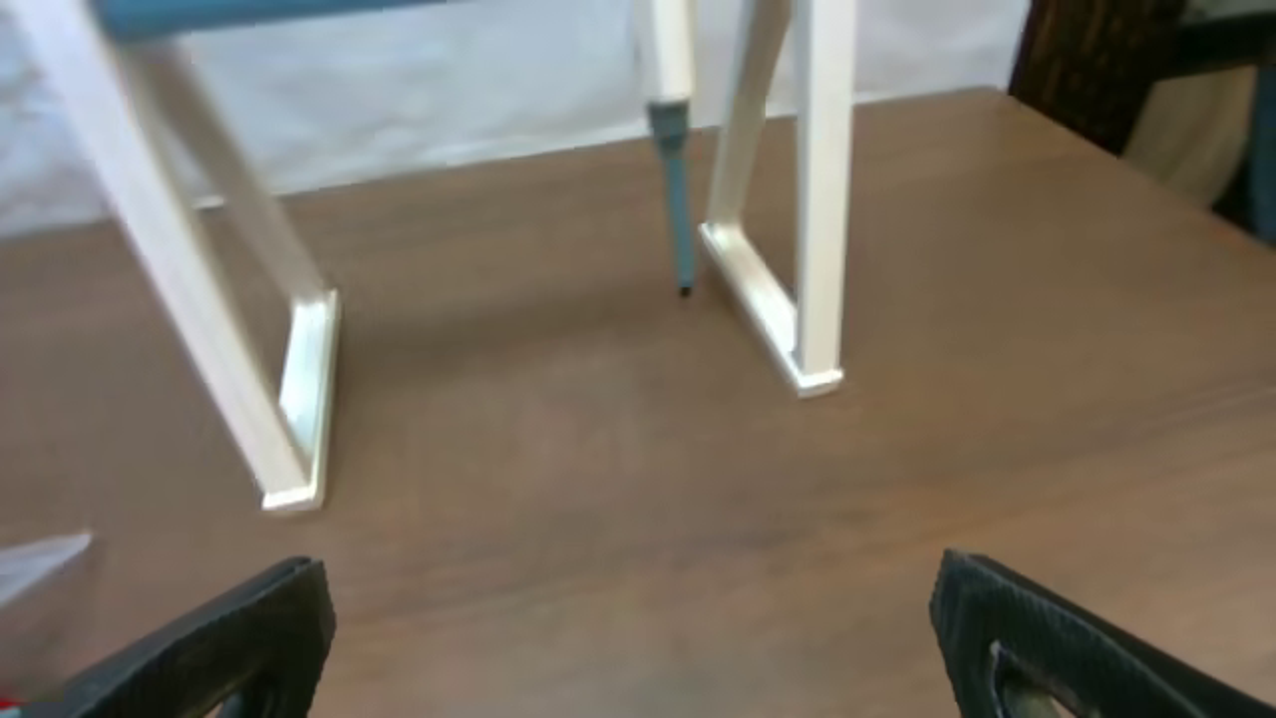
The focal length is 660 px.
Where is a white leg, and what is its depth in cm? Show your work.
Position in the image: (104, 96)
Edges: (143, 264), (202, 234)
Size in the image = sqrt((202 - 143)**2 + (264 - 234)**2) = 66 px
Physical size ~ 2.5 cm
Distance from the camera = focal length * physical size / size in the image = 660 * 2.5 / 66 = 25.0 cm
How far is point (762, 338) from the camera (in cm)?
41.1
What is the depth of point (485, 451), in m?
0.356
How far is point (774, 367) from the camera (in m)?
0.393
